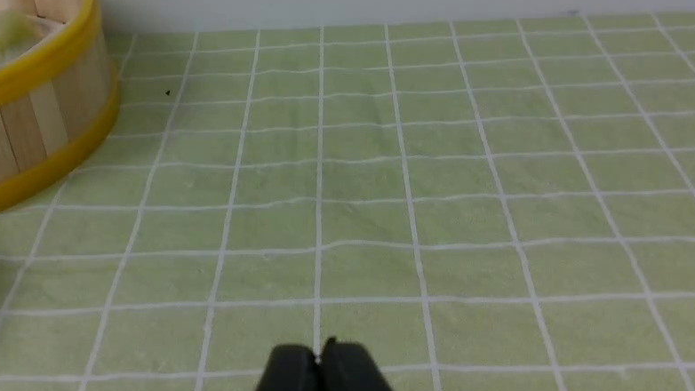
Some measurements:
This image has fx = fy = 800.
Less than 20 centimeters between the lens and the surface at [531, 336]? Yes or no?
No.
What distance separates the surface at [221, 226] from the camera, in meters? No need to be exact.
About 0.41 meters.
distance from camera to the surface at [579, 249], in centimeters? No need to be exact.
About 38 centimeters.
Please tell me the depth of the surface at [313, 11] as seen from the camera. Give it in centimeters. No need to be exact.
About 61 centimeters.
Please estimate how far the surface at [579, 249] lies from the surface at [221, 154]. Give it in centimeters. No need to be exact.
About 20 centimeters.
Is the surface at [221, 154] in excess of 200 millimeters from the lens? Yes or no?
Yes.
